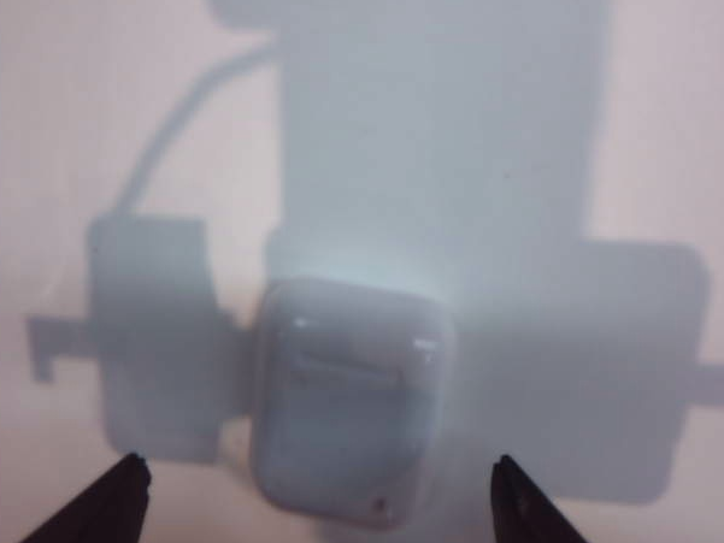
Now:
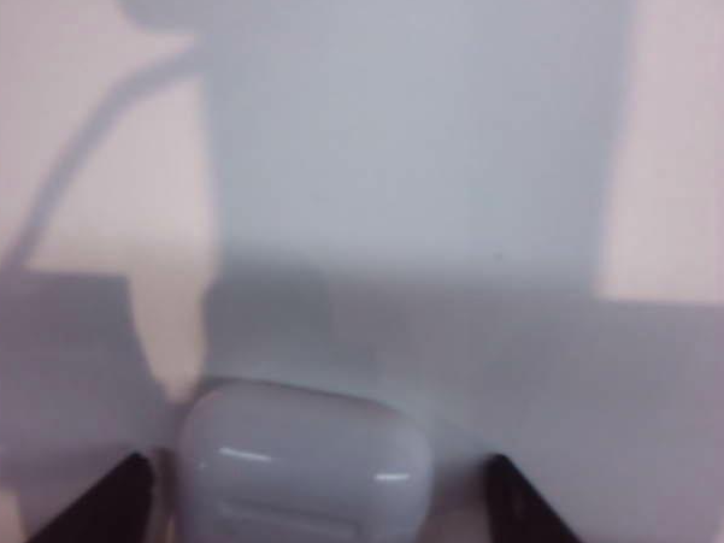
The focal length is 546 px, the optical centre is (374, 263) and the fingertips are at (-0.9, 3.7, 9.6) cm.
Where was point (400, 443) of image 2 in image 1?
[427, 318]
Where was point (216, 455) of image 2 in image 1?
[291, 325]
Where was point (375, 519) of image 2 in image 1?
[413, 369]
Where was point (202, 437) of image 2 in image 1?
[280, 312]
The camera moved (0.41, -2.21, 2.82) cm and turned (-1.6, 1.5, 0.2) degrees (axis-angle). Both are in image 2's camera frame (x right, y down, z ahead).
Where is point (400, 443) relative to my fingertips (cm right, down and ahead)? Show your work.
Match in image 1: (427, 318)
Lens distortion: small
Without the rotation = (427, 318) rotated by (1.6, -1.5, -0.2) degrees = (413, 302)
Parallax in y = 302 - 443 = -141 px
Pixels from centre = 302 - 263 = 39 px
Depth = (focal length · move down - pixels from centre · move ahead) / parallax = (546 · (-2.21) - 39 · 2.82) / (-141) = (-1206.66 - 109.98) / (-141) = -1316.64 / (-141) = 9.3 cm
Right of the camera = (x - centre x) · depth / focal length = (400 - 374) · 9.3 / 546 = 0.4 cm
Down from the camera = (y - centre y) · depth / focal length = (443 - 263) · 9.3 / 546 = 3.1 cm
Offset = (right, down, depth) - fingertips = (0.4, 3.1, 9.3) - (-0.9, 3.7, 9.6) = (1.3, -0.6, -0.3) cm
Would closing now pinch that exact spot? yes
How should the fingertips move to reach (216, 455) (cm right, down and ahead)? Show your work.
Match in image 1: (291, 325)
Lens distortion: small
Without the rotation = (291, 325) rotated by (1.6, -1.5, -0.2) degrees = (277, 310)
Parallax in y = 310 - 455 = -145 px
Pixels from centre = 310 - 263 = 47 px
Depth = (focal length · move down - pixels from centre · move ahead) / parallax = (546 · (-2.21) - 47 · 2.82) / (-145) = (-1206.66 - 132.54) / (-145) = -1339.2 / (-145) = 9.2 cm
Right of the camera = (x - centre x) · depth / focal length = (216 - 374) · 9.2 / 546 = -2.7 cm
Down from the camera = (y - centre y) · depth / focal length = (455 - 263) · 9.2 / 546 = 3.2 cm
Offset = (right, down, depth) - fingertips = (-2.7, 3.2, 9.2) - (-0.9, 3.7, 9.6) = (-1.8, -0.5, -0.4) cm
Would closing now pinch that exact spot? yes
